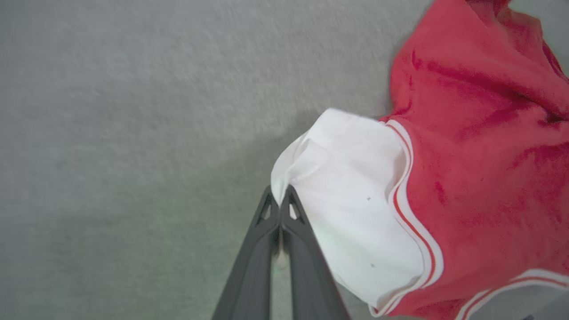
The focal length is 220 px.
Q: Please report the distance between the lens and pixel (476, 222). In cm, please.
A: 15.7cm.
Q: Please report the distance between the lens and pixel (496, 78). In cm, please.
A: 18.0cm.
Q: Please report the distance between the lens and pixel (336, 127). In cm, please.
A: 14.0cm.
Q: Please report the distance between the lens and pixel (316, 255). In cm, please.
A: 6.2cm.
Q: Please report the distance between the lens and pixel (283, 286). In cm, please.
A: 13.9cm.
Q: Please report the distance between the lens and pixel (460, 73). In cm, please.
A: 17.7cm.
